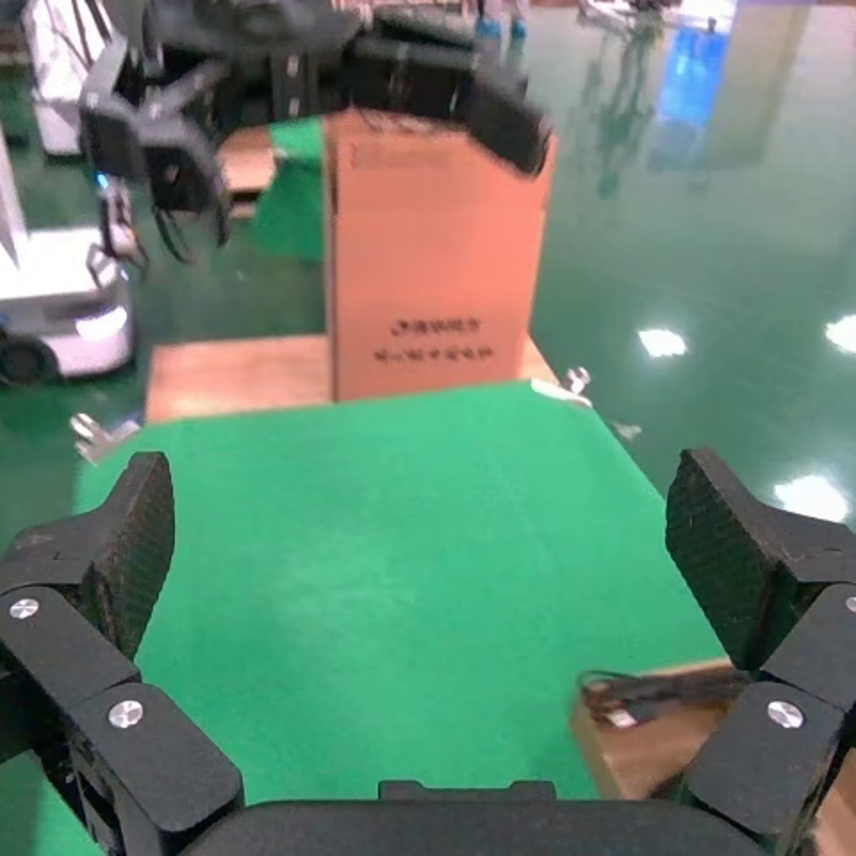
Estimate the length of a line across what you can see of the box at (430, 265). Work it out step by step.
True size ≈ 38.8 cm
Opposite edges: (327, 254), (536, 277)
Size in the image = √((536 - 327)² + (277 - 254)²) = 210 px
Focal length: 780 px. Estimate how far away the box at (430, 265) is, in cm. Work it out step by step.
Depth = focal length × true size / size in the image = 780 × 38.8 / 210 = 144.1 cm
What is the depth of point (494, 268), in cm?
141.6
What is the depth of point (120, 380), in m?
2.089
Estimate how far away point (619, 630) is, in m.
0.674
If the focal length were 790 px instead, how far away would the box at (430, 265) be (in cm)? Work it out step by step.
Depth = focal length × true size / size in the image = 790 × 38.8 / 210 = 146.0 cm
